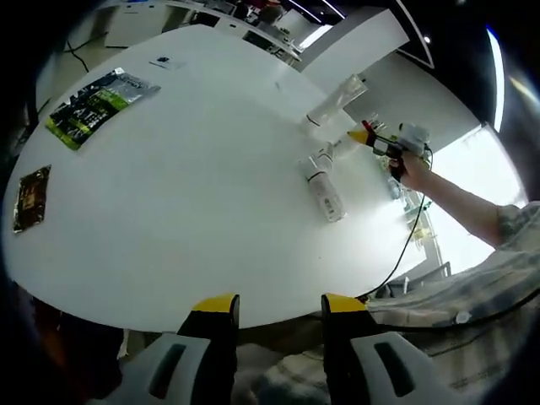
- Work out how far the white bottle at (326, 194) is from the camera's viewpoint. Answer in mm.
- around 273 mm
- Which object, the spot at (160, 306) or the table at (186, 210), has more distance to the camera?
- the table at (186, 210)
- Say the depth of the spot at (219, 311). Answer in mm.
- around 81 mm
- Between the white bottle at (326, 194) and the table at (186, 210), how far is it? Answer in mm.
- around 205 mm
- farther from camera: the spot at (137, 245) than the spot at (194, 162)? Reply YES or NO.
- NO
